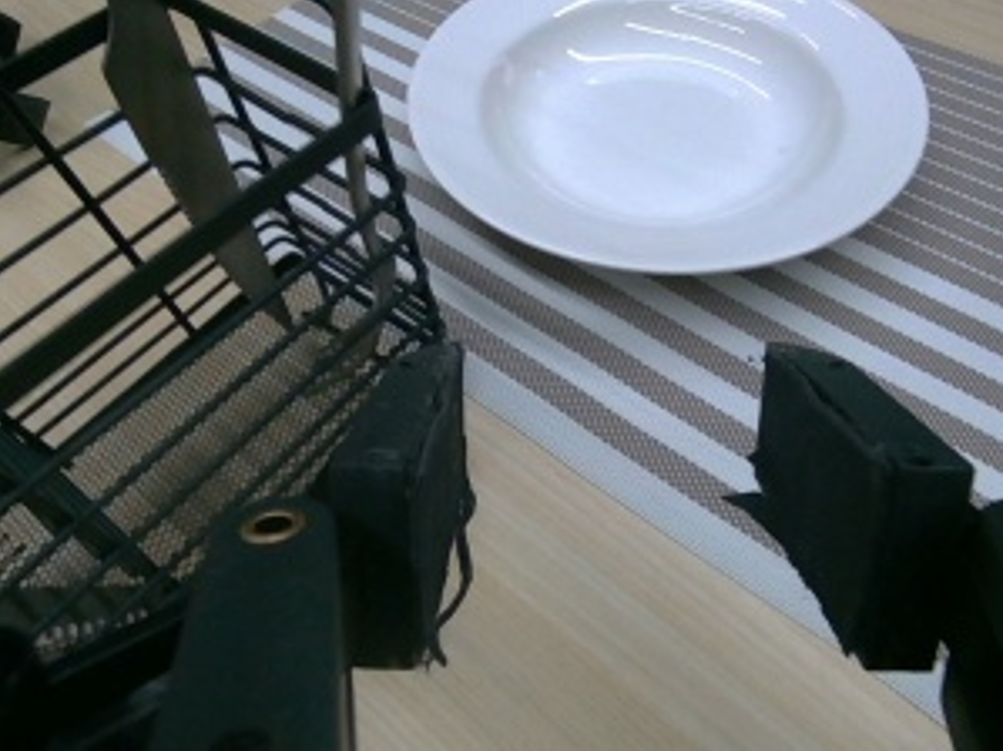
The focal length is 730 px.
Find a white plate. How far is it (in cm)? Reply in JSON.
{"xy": [672, 115], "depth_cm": 33.0}
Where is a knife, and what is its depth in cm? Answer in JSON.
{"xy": [149, 72], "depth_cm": 18.0}
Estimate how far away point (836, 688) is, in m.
0.20
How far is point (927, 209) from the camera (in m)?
0.30
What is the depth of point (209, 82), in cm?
37.0
